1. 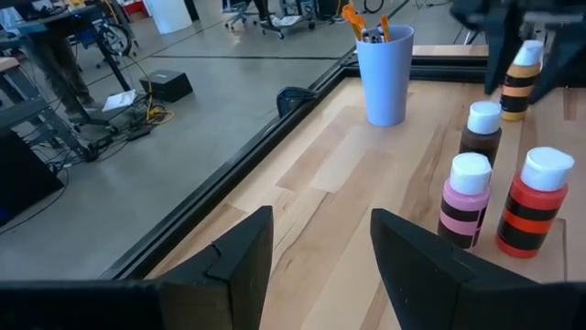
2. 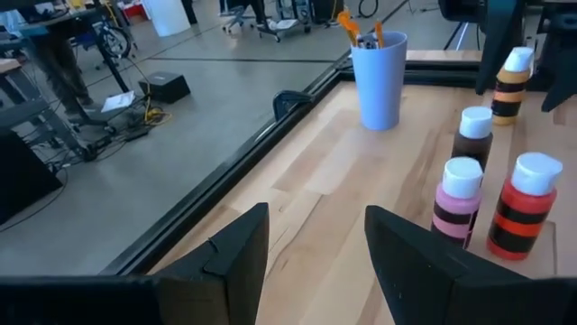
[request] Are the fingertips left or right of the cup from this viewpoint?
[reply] Left
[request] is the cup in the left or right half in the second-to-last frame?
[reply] Right
